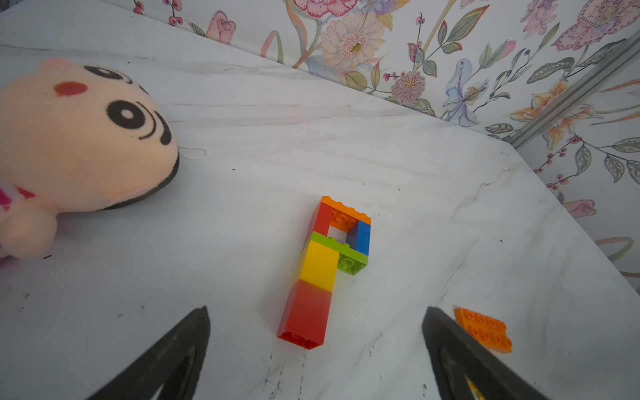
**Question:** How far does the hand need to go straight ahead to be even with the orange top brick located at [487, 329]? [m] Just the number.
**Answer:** 0.102

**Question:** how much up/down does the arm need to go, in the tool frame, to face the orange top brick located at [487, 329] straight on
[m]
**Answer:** down by 0.158

